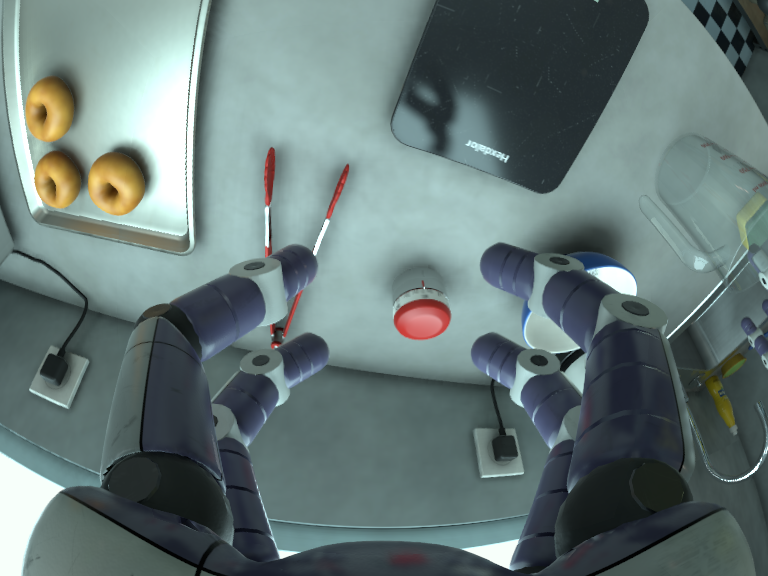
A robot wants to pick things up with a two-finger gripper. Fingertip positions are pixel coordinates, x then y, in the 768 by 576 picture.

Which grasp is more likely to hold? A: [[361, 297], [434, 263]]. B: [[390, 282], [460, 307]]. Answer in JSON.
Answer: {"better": "B", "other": "misses"}

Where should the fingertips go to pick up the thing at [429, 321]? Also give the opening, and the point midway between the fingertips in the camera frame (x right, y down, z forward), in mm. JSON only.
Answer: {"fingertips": [[383, 308], [457, 298]], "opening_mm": 82, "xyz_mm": [40, 17, 370]}

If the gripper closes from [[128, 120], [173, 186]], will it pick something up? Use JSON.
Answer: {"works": false, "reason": "misses"}

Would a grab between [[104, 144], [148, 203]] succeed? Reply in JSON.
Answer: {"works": true}

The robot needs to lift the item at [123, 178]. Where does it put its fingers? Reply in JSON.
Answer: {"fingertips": [[98, 146], [146, 209]]}

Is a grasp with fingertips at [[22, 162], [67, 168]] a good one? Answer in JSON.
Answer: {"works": false, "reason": "finger_hits_object"}

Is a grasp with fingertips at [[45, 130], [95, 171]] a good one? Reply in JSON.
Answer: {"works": false, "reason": "slips"}

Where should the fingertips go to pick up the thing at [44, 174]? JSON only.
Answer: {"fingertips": [[46, 143], [82, 203]]}

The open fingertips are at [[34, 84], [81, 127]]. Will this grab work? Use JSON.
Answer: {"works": true}

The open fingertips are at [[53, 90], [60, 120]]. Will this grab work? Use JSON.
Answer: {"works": false, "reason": "too_narrow"}

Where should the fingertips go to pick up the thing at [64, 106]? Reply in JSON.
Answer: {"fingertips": [[46, 67], [69, 142]]}

